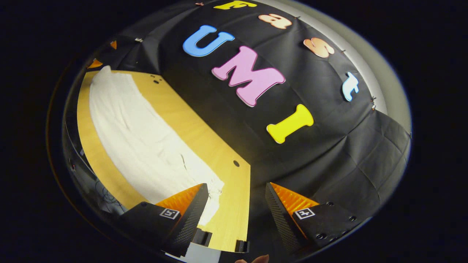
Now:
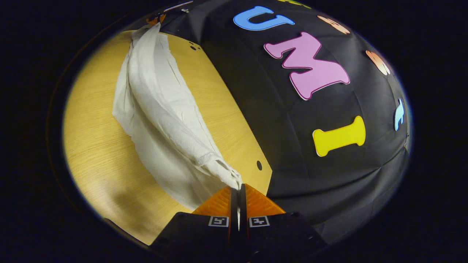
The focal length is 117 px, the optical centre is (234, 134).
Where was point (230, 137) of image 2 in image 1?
[207, 148]
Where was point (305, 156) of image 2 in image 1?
[269, 146]
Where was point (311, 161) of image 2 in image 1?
[275, 148]
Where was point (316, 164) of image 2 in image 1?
[281, 150]
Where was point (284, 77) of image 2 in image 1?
[233, 93]
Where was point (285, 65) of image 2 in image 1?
[231, 83]
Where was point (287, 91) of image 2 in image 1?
[237, 103]
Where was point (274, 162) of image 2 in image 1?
[248, 158]
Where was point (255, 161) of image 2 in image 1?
[231, 161]
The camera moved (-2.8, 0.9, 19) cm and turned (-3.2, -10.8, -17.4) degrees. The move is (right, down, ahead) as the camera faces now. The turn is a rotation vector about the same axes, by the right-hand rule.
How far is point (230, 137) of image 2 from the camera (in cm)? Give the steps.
In image 1: (207, 148)
Lens distortion: small
With the camera's turn undone = (207, 148) rotated by (3.2, 10.8, 17.4) degrees = (227, 136)
Disparity in x = 227 - 230 = -3 px, too small to triangulate
Estimated depth: about 43.8 cm
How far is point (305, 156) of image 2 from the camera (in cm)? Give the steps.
In image 1: (269, 146)
Lens distortion: too large to triangulate
Estimated depth: about 51.7 cm
